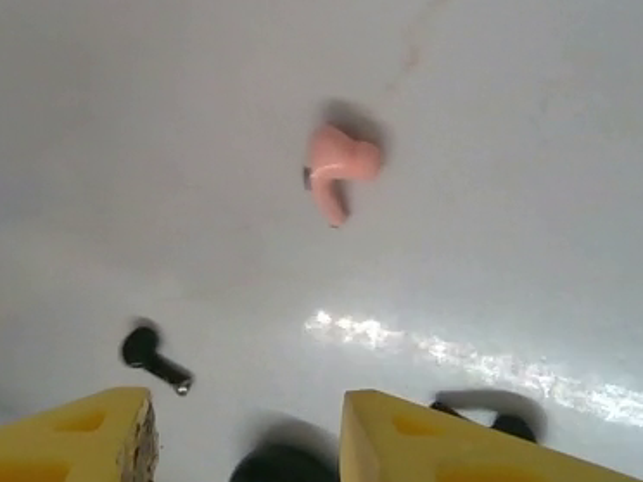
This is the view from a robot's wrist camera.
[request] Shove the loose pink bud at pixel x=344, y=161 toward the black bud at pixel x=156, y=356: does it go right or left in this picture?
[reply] Left
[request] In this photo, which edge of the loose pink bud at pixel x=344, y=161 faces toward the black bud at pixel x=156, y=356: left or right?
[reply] Left
